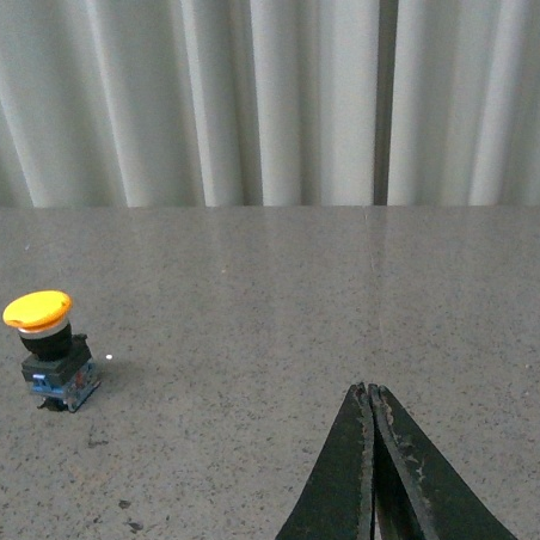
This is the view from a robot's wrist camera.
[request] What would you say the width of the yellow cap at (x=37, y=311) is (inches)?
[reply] 1.4 in
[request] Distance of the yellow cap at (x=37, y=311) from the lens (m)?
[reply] 0.274 m
